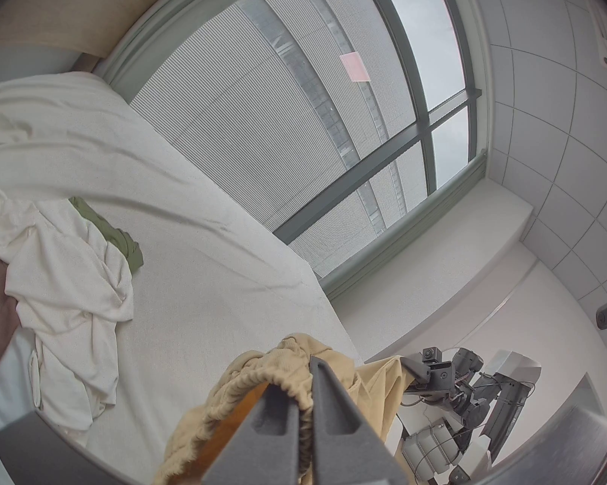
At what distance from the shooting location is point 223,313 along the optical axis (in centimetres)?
41.1

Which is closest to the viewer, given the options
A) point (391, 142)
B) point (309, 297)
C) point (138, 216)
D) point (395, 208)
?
point (138, 216)

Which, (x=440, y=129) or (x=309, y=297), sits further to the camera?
(x=440, y=129)

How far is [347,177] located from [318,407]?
161.3 cm

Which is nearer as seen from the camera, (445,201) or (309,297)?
(309,297)

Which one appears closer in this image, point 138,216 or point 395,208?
point 138,216

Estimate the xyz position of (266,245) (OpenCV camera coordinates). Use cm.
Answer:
(-20.2, 1.4, 106.3)

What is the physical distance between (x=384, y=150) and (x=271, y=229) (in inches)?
44.85

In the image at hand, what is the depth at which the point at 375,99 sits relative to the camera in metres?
1.224

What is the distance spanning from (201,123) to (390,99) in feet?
4.417

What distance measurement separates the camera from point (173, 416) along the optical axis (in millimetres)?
166

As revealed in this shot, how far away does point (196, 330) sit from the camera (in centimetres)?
31.3

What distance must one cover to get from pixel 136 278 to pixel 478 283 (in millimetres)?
3031

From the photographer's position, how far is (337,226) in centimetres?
170.6

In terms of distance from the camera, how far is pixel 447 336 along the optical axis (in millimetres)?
1920

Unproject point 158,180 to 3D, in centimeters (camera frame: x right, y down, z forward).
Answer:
(-44.9, -20.2, 51.0)

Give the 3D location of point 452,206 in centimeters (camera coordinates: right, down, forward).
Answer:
(181.9, -46.6, 203.5)

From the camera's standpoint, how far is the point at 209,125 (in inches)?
37.02

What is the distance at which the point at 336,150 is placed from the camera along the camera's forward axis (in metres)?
1.382

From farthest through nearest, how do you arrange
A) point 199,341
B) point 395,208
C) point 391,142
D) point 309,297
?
1. point 395,208
2. point 391,142
3. point 309,297
4. point 199,341

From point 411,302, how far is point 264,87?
218.2 centimetres

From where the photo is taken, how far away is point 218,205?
82.9 centimetres

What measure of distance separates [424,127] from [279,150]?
4.178 feet
